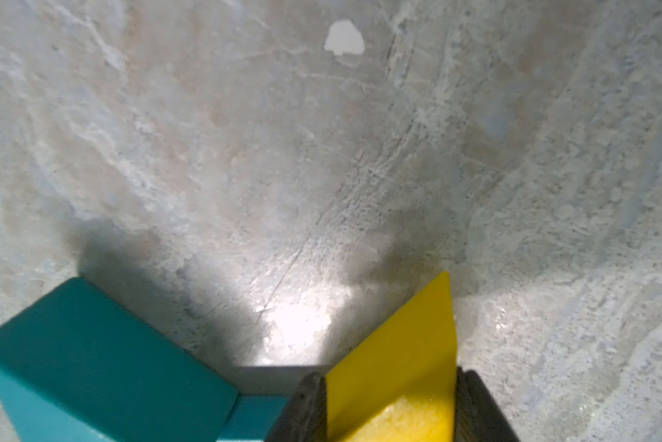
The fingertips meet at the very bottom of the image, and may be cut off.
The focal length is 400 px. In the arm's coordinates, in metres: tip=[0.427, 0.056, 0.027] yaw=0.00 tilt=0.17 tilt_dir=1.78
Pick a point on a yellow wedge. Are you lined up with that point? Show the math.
Yellow wedge: pixel (394, 401)
Spot straight below the gripper: (383, 426)
Error right in the picture ≈ 0.003 m
Error up in the picture ≈ 0.013 m
Picture right, in the arm's axes = (cos(yaw), sin(yaw)) = (cos(0.00), sin(0.00)) = (1.000, 0.000)
Picture up, in the arm's axes = (-sin(yaw), cos(yaw)) = (0.000, 1.000)
Move = error right × picture right + error up × picture up = 0.003 × (1.000, 0.000) + 0.013 × (0.000, 1.000) = (0.003, 0.013) m
New position = tip + move = (0.427, 0.056) + (0.003, 0.013) = (0.430, 0.069) m
Distance to move = √(0.003² + 0.013²) = 0.013 m
Lined up (within 0.02 m)? 0.013 < 0.02, so yes
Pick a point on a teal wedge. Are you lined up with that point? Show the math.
Teal wedge: pixel (97, 363)
Spot straight below the gripper: (383, 426)
Error right in the picture ≈ -0.069 m
Error up in the picture ≈ 0.012 m
Picture right, in the arm's axes = (cos(yaw), sin(yaw)) = (cos(0.00), sin(0.00)) = (1.000, 0.000)
Picture up, in the arm's axes = (-sin(yaw), cos(yaw)) = (0.000, 1.000)
Move = error right × picture right + error up × picture up = -0.069 × (1.000, 0.000) + 0.012 × (0.000, 1.000) = (-0.069, 0.012) m
New position = tip + move = (0.427, 0.056) + (-0.069, 0.012) = (0.358, 0.068) m
Distance to move = √((-0.069)² + 0.012²) = 0.070 m
Lined up (within 0.02 m)? 0.070 ≥ 0.02, so no
